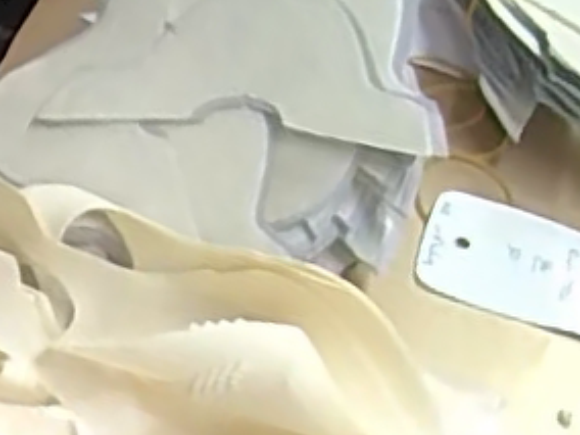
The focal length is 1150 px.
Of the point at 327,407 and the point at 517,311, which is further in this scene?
the point at 517,311

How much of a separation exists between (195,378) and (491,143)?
0.621 feet

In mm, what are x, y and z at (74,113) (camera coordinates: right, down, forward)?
(-78, -38, 421)

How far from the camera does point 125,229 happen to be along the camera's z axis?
1.255 ft

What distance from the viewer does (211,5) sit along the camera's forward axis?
442 millimetres

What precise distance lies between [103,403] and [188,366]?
38 millimetres

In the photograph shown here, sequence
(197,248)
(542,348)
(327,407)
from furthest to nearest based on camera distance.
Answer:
(542,348), (197,248), (327,407)

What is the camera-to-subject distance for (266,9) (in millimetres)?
436

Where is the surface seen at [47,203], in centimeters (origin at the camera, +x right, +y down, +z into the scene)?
(-8.0, -0.5, 38.4)

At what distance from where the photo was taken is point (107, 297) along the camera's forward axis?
1.273ft

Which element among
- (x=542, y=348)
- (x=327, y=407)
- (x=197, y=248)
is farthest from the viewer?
(x=542, y=348)

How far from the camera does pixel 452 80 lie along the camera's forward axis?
489 mm

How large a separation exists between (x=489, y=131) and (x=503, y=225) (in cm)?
4.9

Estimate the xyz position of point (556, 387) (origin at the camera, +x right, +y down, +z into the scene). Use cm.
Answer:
(9.2, 5.8, 39.6)

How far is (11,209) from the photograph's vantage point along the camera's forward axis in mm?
387

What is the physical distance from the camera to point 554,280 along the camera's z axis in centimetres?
42.3

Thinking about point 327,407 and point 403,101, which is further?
point 403,101

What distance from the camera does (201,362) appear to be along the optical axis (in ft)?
1.088

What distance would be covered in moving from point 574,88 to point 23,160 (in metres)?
0.209

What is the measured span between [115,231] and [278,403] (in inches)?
4.09

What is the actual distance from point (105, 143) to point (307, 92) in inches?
2.98

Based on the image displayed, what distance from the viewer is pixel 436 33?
1.748 feet
